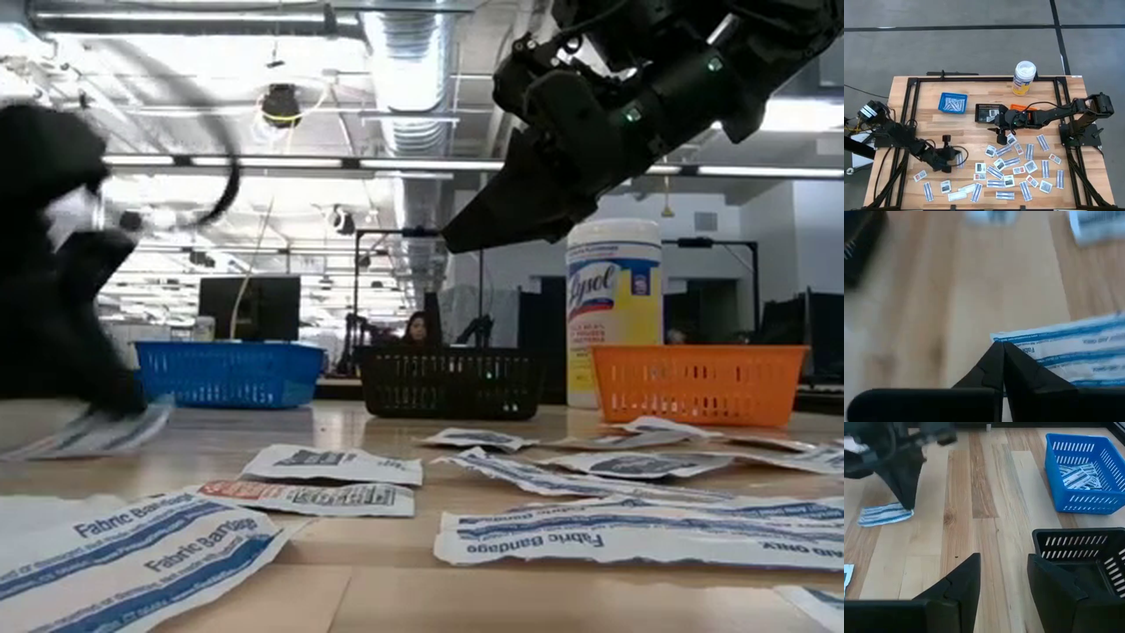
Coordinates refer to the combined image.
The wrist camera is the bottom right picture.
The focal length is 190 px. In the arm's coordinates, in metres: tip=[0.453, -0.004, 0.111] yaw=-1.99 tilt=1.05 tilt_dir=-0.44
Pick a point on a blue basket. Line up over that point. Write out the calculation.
Blue basket: at (1089, 472)
Spot straight below the gripper: (992, 617)
Error right in the image: about 0.177 m
Error up in the image: about 0.237 m
Image right, in the arm's axes = (cos(yaw), sin(yaw)) = (cos(-1.99), sin(-1.99)) = (-0.407, -0.913)
Image up, in the arm's axes = (-sin(yaw), cos(yaw)) = (0.913, -0.407)
Move = error right * image right + error up * image up = 0.177 * (-0.407, -0.913) + 0.237 * (0.913, -0.407) = (0.144, -0.258) m
New position = tip + move = (0.453, -0.004) + (0.144, -0.258) = (0.597, -0.262) m
Distance to move = sqrt(0.144^2 + (-0.258)^2) = 0.295 m
Lined up before the move (within 0.02 m)? 0.295 >= 0.02, so no
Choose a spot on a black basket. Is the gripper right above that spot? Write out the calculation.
Black basket: at (1097, 562)
Spot straight below the gripper: (992, 617)
Error right in the image: about 0.137 m
Error up in the image: about 0.064 m
Image right, in the arm's axes = (cos(yaw), sin(yaw)) = (cos(-1.99), sin(-1.99)) = (-0.407, -0.913)
Image up, in the arm's axes = (-sin(yaw), cos(yaw)) = (0.913, -0.407)
Move = error right * image right + error up * image up = 0.137 * (-0.407, -0.913) + 0.064 * (0.913, -0.407) = (0.003, -0.151) m
New position = tip + move = (0.453, -0.004) + (0.003, -0.151) = (0.456, -0.155) m
Distance to move = sqrt(0.003^2 + (-0.151)^2) = 0.151 m
Lined up (within 0.02 m)? 0.151 >= 0.02, so no
